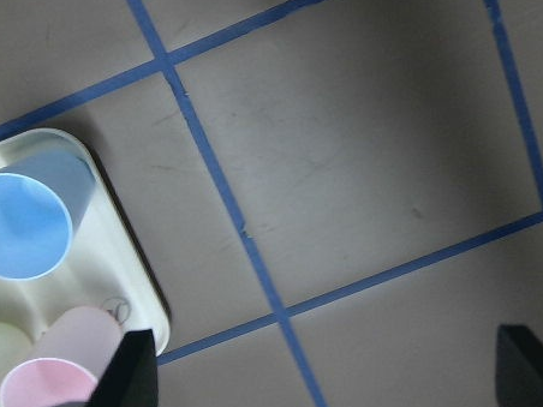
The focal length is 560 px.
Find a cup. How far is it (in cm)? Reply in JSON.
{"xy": [18, 215], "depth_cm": 40.5}
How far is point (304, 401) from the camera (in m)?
0.514
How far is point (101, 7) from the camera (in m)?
0.406
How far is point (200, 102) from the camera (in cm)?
42.9
